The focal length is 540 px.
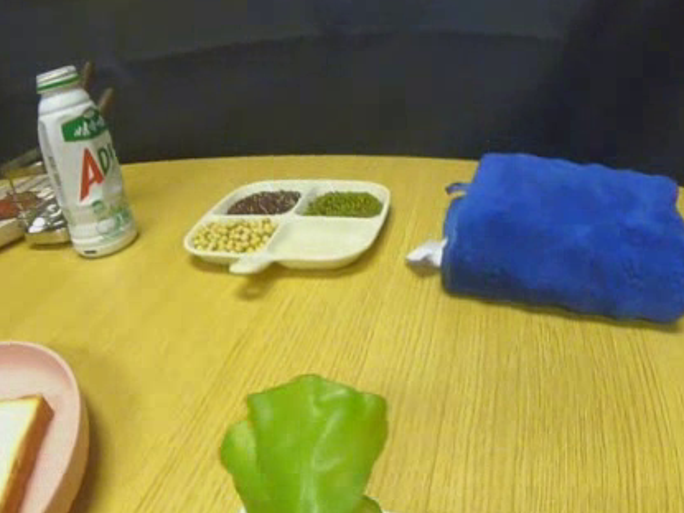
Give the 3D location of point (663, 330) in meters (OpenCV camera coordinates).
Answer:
(0.223, 0.045, 0.325)

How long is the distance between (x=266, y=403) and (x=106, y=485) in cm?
14.6

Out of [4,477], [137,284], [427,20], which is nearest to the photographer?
[4,477]

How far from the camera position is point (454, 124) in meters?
0.700

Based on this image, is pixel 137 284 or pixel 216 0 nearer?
pixel 137 284

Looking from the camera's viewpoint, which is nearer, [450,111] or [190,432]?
[190,432]

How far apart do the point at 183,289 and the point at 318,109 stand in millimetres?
421

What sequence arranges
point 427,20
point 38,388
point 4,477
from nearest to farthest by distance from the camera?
point 4,477, point 38,388, point 427,20

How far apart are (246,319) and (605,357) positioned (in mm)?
236

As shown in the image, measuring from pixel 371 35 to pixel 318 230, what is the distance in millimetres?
386

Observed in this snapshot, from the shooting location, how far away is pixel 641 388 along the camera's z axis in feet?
0.895

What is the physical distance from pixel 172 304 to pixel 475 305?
21.6 cm

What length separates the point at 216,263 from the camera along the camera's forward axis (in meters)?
0.425

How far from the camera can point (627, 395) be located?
269mm

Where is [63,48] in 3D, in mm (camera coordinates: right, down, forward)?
(-410, -399, 702)

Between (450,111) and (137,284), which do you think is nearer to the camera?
(137,284)

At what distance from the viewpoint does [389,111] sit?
2.318ft

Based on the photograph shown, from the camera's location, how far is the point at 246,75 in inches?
27.79

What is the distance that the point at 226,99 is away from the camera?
0.727 m

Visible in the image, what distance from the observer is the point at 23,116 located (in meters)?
0.766

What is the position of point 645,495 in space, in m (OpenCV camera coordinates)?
(0.148, 0.119, 0.203)

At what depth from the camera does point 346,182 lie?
0.530 m

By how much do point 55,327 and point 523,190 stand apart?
1.198 feet
